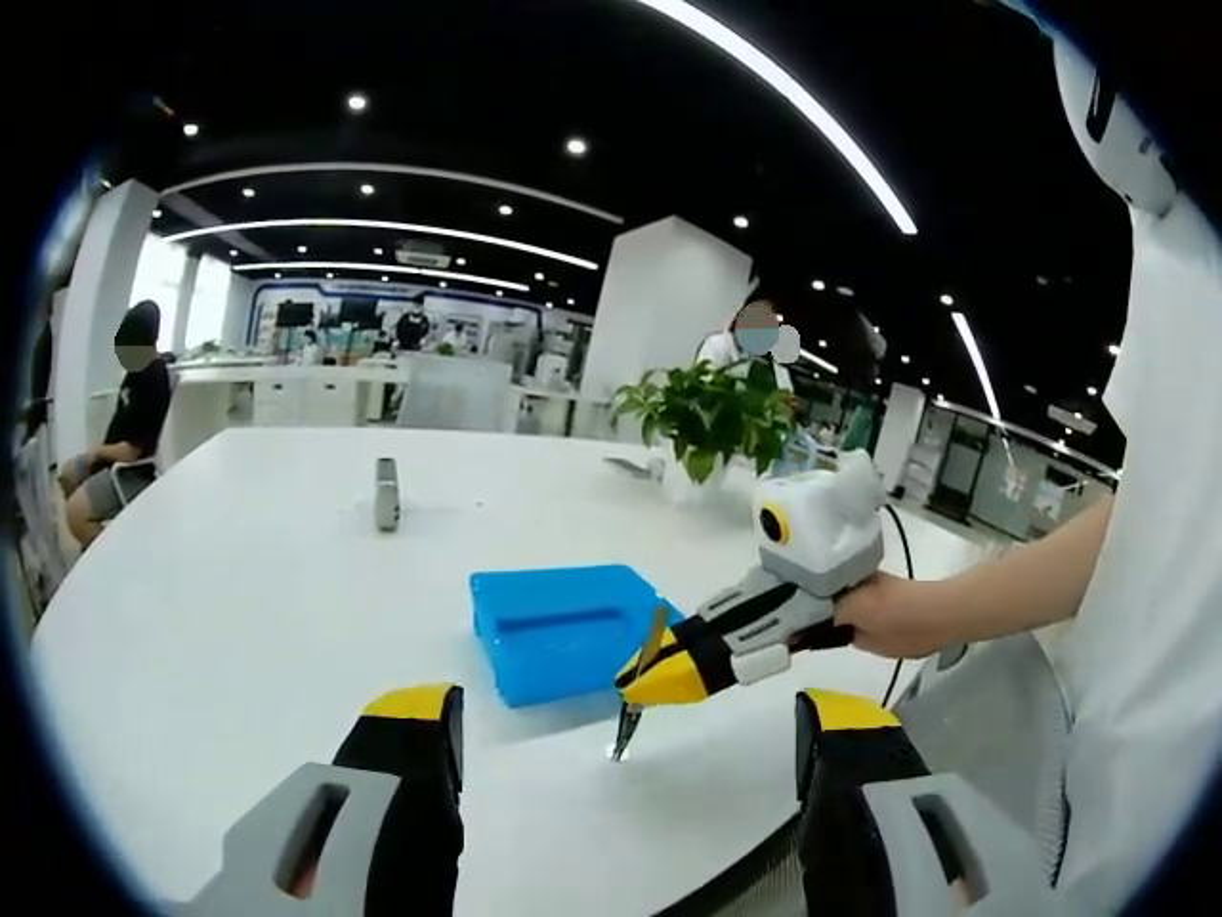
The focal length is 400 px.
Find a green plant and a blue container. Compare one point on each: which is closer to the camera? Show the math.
Green plant: at (715, 411), depth ~ 72.8 cm
Blue container: at (558, 631), depth ~ 36.5 cm
Compare the depths: 36.5 < 72.8
Closer to the camera: blue container
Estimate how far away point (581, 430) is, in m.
3.812
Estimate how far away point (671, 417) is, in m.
0.798
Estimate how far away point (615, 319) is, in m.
3.427
